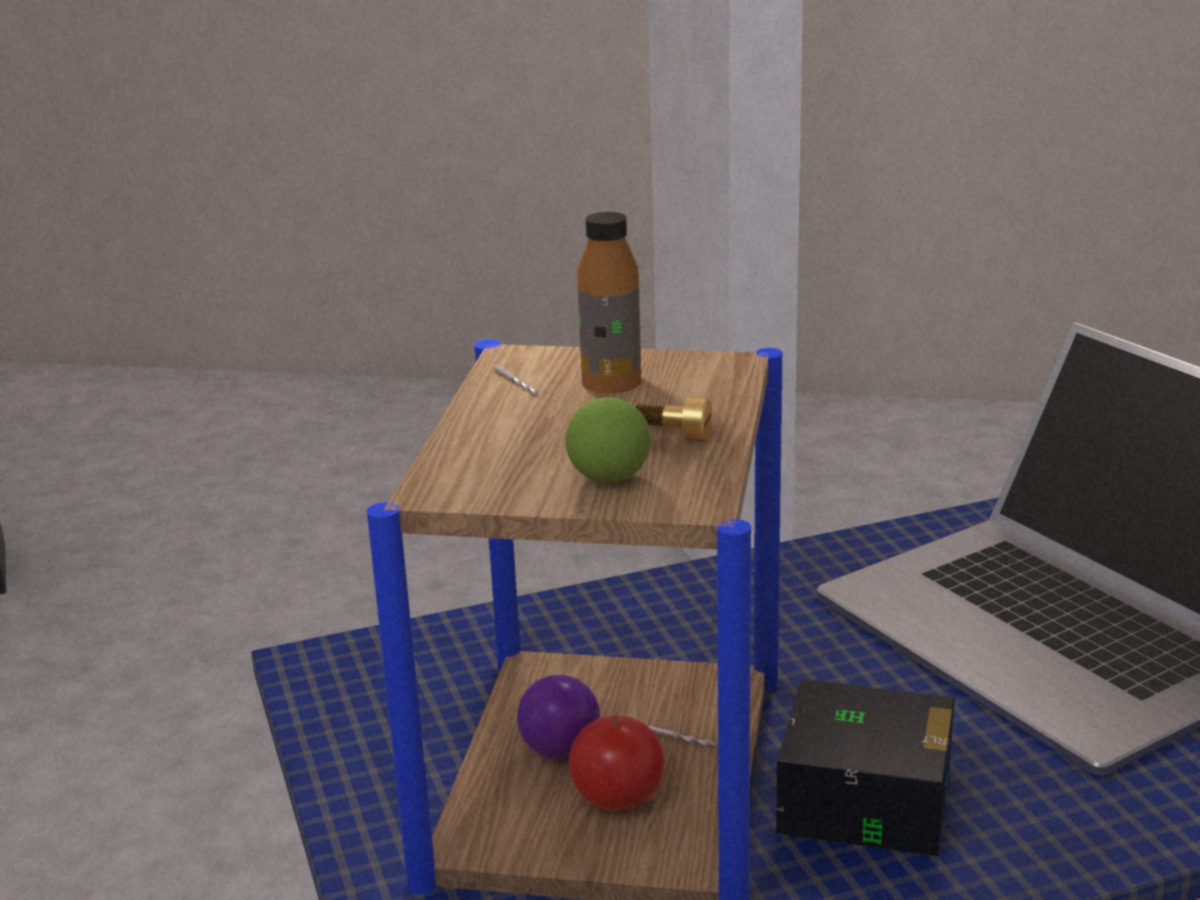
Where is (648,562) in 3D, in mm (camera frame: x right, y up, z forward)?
(97, -224, 3205)

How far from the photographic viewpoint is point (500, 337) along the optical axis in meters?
4.035

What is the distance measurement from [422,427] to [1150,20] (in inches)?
73.47

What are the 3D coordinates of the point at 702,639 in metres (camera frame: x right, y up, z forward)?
(0.094, -0.173, 1.468)

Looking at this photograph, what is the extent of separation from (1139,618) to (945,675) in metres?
0.203

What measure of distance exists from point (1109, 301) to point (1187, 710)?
255.7cm

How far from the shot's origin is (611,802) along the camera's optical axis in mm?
1192

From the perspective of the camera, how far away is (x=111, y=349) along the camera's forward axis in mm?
4254

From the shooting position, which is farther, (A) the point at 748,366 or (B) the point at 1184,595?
(B) the point at 1184,595

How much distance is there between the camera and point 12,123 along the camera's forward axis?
4027 mm

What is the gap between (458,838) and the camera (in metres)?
1.196

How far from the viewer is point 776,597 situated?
1.355 meters

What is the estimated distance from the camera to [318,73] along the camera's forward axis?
12.556 ft

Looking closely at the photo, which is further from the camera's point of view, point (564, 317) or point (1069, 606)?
point (564, 317)

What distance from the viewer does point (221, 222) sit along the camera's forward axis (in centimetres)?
403.9

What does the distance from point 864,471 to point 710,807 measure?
2387 mm

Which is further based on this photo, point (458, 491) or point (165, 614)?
point (165, 614)
